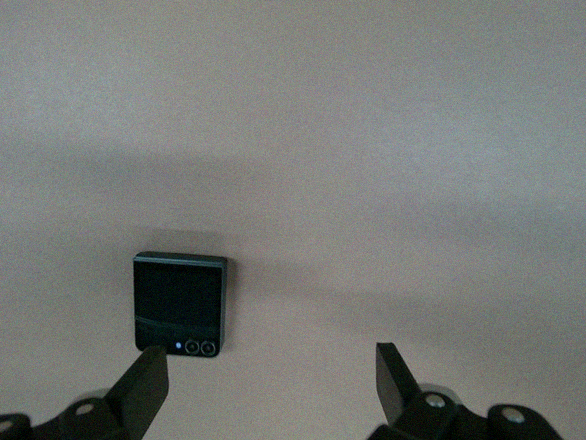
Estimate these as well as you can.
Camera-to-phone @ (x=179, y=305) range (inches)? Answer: 10.9 inches.
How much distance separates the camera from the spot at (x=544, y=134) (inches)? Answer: 10.5 inches.
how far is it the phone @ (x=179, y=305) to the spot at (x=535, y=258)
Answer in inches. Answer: 11.3 inches.
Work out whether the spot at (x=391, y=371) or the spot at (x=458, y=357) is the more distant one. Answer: The spot at (x=458, y=357).
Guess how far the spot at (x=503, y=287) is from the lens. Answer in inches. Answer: 11.3 inches.
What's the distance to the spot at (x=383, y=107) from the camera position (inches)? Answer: 10.4 inches.
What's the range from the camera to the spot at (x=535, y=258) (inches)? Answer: 11.2 inches.
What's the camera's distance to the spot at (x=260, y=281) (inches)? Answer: 11.4 inches.
